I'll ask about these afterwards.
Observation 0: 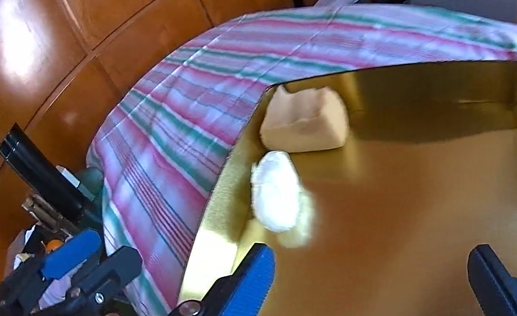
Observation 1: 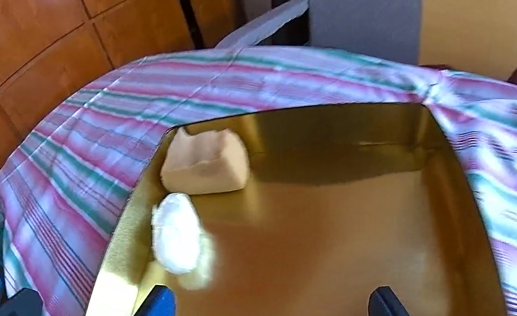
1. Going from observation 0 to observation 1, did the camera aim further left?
no
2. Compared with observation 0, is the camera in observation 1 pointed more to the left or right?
right
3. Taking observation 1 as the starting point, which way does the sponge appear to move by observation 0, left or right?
right
